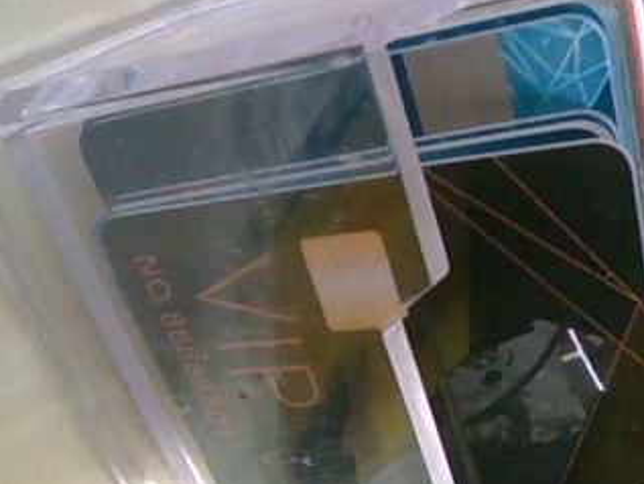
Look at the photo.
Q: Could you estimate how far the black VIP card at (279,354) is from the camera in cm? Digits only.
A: 8.5
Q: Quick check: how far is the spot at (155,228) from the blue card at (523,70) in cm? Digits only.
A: 4.0
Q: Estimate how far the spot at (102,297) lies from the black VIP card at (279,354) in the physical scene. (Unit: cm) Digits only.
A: 2.2
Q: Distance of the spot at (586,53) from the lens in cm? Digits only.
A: 6.5
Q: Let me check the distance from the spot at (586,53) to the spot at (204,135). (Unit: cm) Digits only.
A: 3.5
